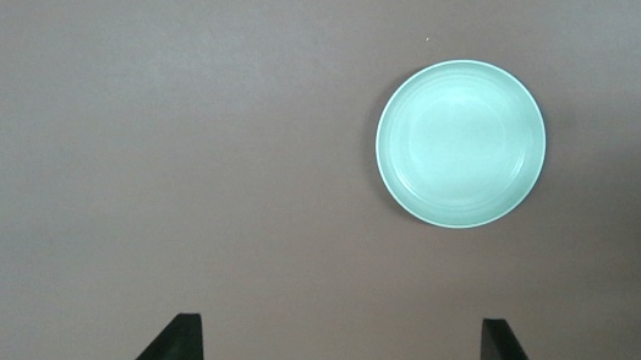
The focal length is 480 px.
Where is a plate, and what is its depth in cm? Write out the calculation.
Location: (463, 146)
Endpoints: (374, 144), (546, 144)
Span in pixels = 546 - 374 = 172 px
Real span ≈ 18.7 cm
Depth = focal length * real span / span in pixels = 480 * 18.7 / 172 = 52.2 cm
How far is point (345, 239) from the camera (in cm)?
55.9
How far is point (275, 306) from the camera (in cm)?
57.3
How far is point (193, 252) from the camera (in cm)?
56.7
